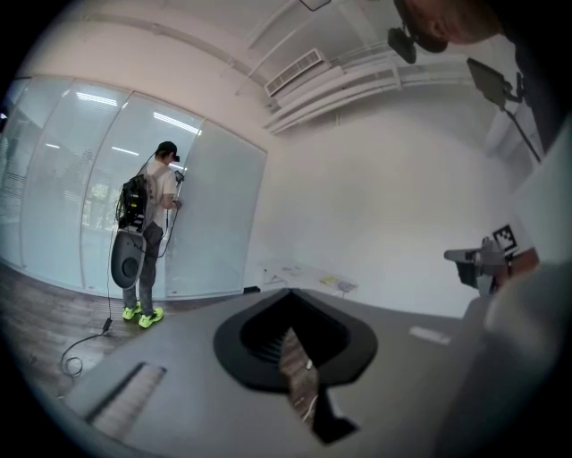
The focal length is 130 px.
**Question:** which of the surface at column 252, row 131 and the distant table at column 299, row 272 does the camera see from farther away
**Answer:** the surface at column 252, row 131

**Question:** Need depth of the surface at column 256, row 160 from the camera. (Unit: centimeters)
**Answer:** 185.3 centimeters

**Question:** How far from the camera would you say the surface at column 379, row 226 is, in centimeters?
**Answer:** 105.4 centimeters

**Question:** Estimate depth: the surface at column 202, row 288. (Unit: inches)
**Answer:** 59.2 inches

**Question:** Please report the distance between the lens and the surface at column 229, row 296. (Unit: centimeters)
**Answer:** 178.1 centimeters

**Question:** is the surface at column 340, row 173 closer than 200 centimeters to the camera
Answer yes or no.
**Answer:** yes

